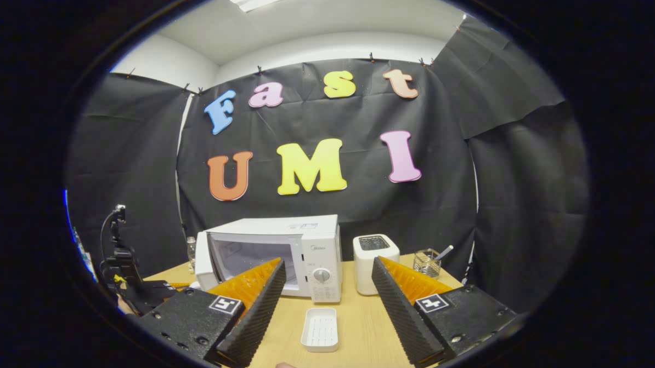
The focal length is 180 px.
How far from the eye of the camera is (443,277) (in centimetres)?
42.7

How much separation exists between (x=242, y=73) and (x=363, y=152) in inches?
49.61

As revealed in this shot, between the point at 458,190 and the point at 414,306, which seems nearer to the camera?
the point at 414,306

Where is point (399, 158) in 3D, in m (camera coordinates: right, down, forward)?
(0.372, -0.153, 0.854)

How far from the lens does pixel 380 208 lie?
33.34 inches

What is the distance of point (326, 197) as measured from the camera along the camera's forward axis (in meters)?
0.888

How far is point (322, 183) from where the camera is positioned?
0.899 m

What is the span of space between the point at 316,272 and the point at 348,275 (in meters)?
0.268

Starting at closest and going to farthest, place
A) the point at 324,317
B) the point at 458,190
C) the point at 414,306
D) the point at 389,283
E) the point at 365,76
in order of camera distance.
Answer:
1. the point at 414,306
2. the point at 389,283
3. the point at 324,317
4. the point at 458,190
5. the point at 365,76

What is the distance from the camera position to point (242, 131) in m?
0.948

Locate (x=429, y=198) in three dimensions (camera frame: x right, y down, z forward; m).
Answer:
(0.537, 0.081, 0.809)

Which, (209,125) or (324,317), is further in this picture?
(209,125)

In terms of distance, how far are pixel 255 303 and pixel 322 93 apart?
1141 millimetres

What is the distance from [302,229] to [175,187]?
100.7 centimetres

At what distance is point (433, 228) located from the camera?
78.8 centimetres

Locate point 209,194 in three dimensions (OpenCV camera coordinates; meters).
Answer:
(-0.725, 0.067, 0.910)

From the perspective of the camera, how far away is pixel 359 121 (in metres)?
0.918

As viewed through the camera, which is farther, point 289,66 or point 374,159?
point 289,66

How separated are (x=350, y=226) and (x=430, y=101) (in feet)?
3.234

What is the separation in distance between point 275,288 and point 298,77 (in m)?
1.280

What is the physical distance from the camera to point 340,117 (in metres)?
0.933

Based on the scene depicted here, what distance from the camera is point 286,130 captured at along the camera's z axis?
0.954 metres

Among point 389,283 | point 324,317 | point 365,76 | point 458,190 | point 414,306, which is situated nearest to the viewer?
point 414,306
